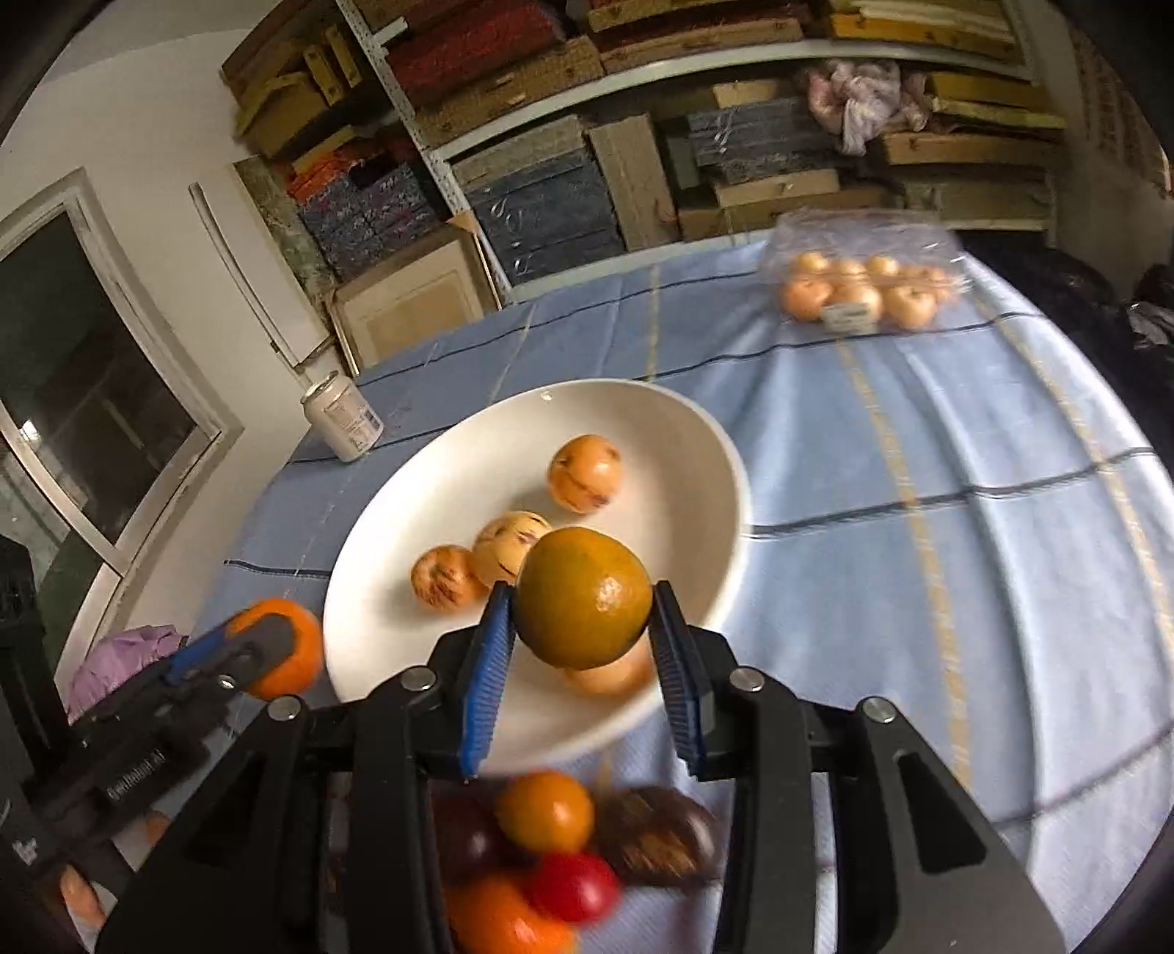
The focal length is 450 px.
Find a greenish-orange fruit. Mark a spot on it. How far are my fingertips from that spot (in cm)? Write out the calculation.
Where the fingertips would meet: pixel (583, 607), depth: about 12.9 cm
Greenish-orange fruit: pixel (584, 595), depth: about 10.3 cm
Forward = object depth - fingertip depth = 10.3 - 12.9 = -2.6 cm
Right of the fingertips: about 0.0 cm
Down from the fingertips: about -1.0 cm
Straight-line distance = sqrt(forward^2 + right^2 + down^2) = sqrt((-2.6)^2 + 0.0^2 + (-1.0)^2) = 2.8 cm
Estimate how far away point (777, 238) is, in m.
0.323
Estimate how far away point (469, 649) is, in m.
0.088
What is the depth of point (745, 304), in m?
0.370
